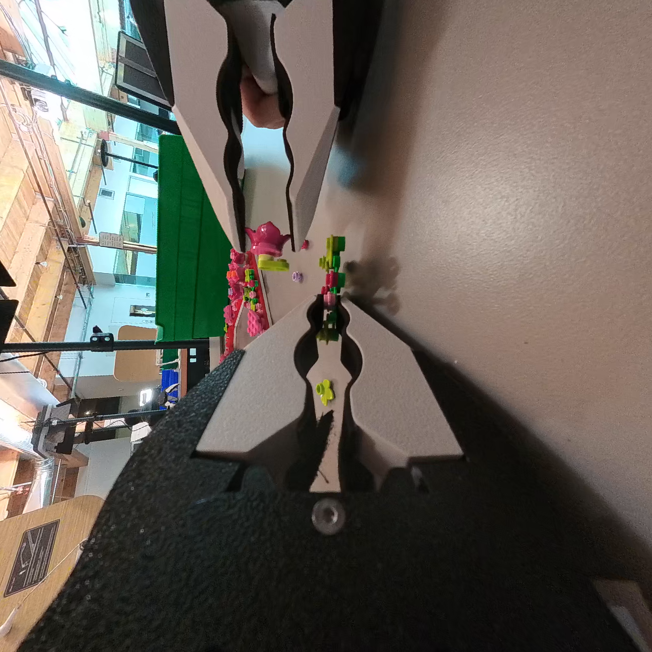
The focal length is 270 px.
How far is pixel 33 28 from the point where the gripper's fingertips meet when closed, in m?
7.335

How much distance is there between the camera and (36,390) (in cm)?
395.0

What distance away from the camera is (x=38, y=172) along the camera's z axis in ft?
15.649

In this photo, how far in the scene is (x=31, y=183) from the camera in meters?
4.824

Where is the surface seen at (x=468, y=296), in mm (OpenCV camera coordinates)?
(47, -10, 90)

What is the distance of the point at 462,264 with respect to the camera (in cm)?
9.2

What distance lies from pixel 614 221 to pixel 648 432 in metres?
0.045

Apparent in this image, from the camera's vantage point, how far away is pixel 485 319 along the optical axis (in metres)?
0.085

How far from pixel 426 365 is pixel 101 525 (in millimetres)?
88

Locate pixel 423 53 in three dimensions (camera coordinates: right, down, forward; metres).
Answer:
(0.039, -0.109, 0.110)

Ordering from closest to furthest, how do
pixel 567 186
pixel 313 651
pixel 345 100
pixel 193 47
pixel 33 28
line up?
pixel 313 651 < pixel 567 186 < pixel 193 47 < pixel 345 100 < pixel 33 28

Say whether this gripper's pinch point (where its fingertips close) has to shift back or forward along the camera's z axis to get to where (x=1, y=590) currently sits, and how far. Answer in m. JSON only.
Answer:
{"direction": "forward", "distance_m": 0.176}

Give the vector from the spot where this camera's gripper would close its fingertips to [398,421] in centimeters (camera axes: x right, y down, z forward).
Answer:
(1.9, 4.0, -8.1)

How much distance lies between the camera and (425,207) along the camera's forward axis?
0.106m

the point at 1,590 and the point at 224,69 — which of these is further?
the point at 1,590

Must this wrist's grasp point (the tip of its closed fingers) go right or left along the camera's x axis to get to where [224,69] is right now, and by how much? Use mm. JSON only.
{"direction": "left", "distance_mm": 43}

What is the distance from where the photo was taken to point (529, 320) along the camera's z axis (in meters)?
0.074

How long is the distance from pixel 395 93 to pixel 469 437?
0.144 meters

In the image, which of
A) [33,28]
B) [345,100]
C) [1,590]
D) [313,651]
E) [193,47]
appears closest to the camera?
[313,651]

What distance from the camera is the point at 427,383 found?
0.083 metres

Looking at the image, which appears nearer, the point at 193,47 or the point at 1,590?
the point at 193,47

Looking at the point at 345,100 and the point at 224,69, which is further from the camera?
the point at 345,100

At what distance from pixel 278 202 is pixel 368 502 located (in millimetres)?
260

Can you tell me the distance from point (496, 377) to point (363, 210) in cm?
10.2

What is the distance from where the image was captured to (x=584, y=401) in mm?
64

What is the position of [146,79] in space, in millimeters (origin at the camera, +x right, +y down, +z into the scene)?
(-820, -1127, 1249)

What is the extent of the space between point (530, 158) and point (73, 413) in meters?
1.956
